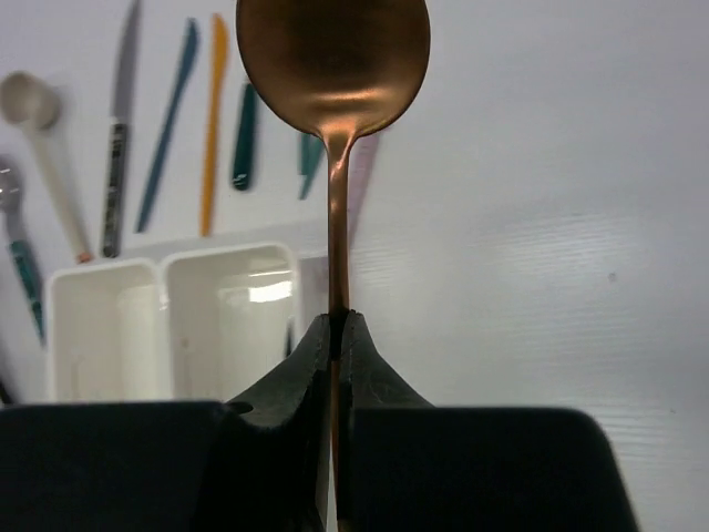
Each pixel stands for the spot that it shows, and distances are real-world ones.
How far is the point at (22, 270) from the point at (432, 366)?
36.4 cm

Distance of the point at (492, 182) from the lens?
29.4 cm

Depth reading at the point at (389, 89)?
12.9 cm

Under 20 cm from the camera, the point at (22, 270)? (yes/no)
no

Does the point at (572, 333) fall at a range of less than 20 cm from the camera? (yes/no)
no

I'm trying to figure out if the point at (432, 366) or the point at (17, 283) is closer to the camera. Which?
the point at (432, 366)

Where along the depth axis is the point at (123, 486), counting from the camera?
3.0 cm

